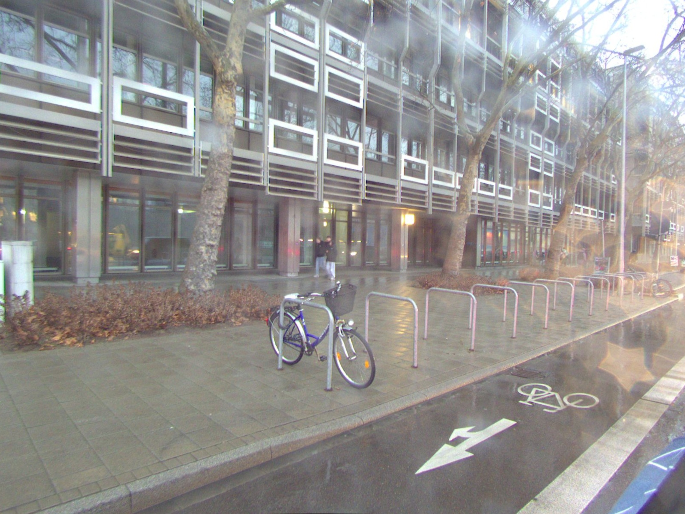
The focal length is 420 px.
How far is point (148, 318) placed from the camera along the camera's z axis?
703cm

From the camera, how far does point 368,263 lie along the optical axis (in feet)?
80.9

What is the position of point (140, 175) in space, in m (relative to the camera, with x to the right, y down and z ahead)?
(-6.15, -2.37, 12.64)

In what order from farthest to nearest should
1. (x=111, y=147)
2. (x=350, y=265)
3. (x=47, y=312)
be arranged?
(x=350, y=265) > (x=111, y=147) > (x=47, y=312)

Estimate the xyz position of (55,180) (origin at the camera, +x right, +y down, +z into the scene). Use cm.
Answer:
(-934, -240, 1336)

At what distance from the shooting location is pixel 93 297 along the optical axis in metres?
7.62

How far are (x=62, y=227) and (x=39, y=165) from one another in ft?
9.98

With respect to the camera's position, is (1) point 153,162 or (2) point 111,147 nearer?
(2) point 111,147

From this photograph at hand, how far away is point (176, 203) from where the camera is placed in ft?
52.6

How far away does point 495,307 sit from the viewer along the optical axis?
10.9 m

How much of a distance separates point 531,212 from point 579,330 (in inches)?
948

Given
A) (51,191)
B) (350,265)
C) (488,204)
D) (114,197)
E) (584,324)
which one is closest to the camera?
(584,324)

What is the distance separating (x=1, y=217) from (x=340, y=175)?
471 inches

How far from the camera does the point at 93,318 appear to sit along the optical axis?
237 inches

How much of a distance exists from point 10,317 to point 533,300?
12278 millimetres

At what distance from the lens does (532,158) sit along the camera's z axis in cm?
3035

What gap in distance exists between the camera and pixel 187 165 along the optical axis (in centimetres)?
1323

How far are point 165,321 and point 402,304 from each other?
19.6 ft

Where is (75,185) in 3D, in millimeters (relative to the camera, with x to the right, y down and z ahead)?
(-7495, -1935, 11546)

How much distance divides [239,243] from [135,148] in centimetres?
788

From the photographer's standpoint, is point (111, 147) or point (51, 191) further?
point (51, 191)

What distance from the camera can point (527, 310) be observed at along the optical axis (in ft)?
35.2

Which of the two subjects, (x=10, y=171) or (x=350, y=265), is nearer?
(x=10, y=171)
